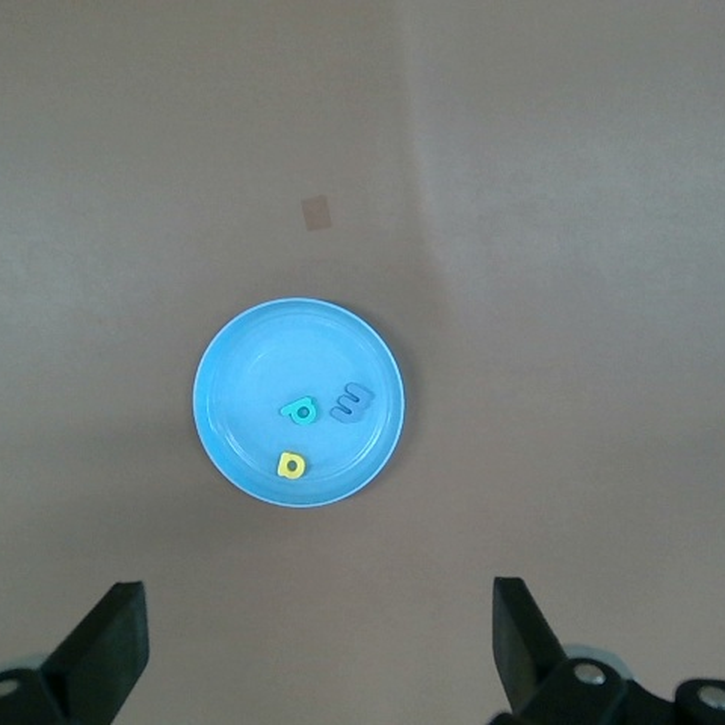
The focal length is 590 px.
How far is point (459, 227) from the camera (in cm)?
54.4
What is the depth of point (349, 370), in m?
0.56
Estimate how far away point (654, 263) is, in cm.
54.1
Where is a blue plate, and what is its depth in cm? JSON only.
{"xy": [299, 393], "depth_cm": 56.3}
